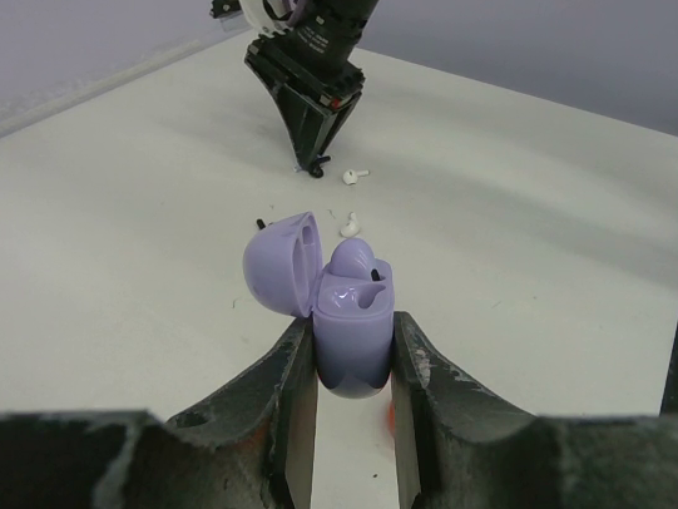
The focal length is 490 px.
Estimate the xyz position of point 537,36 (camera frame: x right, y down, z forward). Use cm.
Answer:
(28.0, -30.8, 67.7)

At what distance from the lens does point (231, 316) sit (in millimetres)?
381

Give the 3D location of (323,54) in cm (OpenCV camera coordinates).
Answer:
(-1.3, -17.7, 43.3)

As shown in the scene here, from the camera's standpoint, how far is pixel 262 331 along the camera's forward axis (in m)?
0.371

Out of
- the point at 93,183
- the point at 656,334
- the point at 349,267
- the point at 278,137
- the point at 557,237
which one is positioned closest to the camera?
the point at 349,267

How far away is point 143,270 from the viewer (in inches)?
16.49

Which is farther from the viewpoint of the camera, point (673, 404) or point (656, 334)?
point (656, 334)

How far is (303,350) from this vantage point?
11.3 centimetres

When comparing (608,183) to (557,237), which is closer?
(557,237)

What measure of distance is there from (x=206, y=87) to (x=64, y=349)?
0.425 m

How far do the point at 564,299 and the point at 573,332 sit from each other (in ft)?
0.114

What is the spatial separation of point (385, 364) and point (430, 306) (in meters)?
0.275

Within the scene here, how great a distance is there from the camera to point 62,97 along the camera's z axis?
61.9cm

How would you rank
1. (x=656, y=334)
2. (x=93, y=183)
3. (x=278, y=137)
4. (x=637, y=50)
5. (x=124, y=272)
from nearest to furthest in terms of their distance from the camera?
(x=656, y=334) < (x=124, y=272) < (x=93, y=183) < (x=278, y=137) < (x=637, y=50)

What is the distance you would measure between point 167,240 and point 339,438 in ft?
0.797

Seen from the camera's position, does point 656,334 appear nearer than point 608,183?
Yes

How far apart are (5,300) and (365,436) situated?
303 mm

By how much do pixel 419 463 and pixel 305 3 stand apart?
0.411m

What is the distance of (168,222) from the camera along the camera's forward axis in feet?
1.520

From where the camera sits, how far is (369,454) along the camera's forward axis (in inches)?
11.84

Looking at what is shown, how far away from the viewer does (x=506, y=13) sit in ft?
2.239

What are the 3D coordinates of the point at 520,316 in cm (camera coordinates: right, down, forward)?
(14.4, 4.9, 38.0)

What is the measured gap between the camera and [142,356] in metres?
0.356
